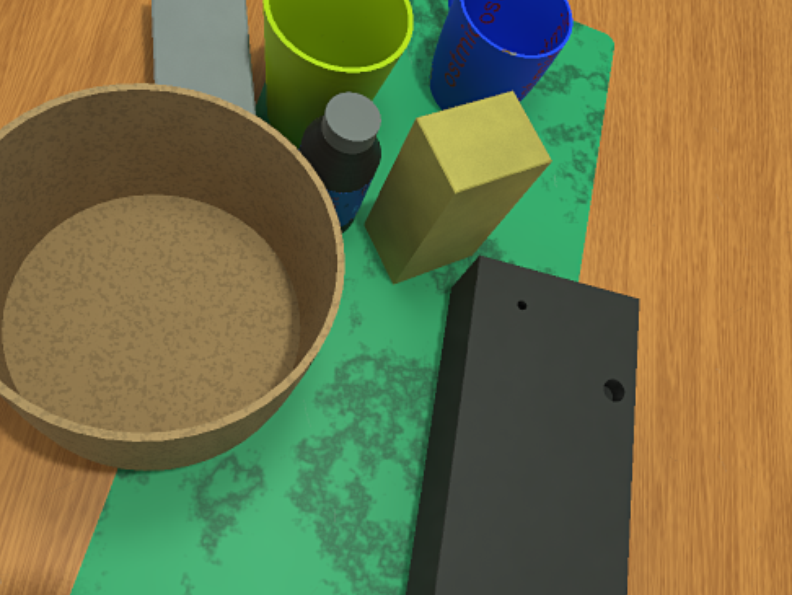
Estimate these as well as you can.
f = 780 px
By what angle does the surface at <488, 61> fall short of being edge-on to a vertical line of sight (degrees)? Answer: 1 degree
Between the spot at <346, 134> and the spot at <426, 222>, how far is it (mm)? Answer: 64 mm
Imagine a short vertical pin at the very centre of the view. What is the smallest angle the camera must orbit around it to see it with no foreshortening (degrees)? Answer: 64 degrees
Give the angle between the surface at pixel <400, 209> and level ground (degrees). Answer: 90 degrees
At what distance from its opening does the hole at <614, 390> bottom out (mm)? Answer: 14 mm
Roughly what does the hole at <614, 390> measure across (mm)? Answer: 14 mm
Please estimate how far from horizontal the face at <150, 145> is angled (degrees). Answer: 88 degrees
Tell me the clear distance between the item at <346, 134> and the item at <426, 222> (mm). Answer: 7 mm
